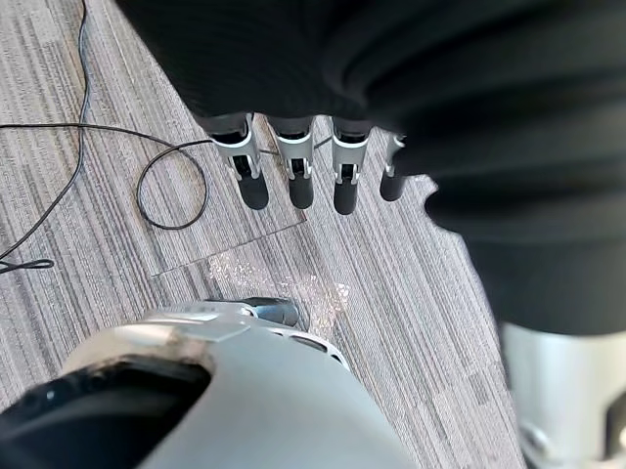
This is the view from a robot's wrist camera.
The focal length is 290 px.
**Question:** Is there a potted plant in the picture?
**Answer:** No, there isn't one.

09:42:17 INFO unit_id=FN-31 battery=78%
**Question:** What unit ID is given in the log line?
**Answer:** The unit ID in the log line is FN-31.

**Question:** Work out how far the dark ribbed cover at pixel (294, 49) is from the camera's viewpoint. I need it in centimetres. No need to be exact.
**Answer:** 6 cm

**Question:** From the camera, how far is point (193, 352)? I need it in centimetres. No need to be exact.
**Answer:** 15 cm

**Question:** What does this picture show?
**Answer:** It shows a robot's black and silver fingers and white and black body parts above a grey streaked floor with a thin cable lying on it.

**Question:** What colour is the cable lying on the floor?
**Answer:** The cable on the floor is black.

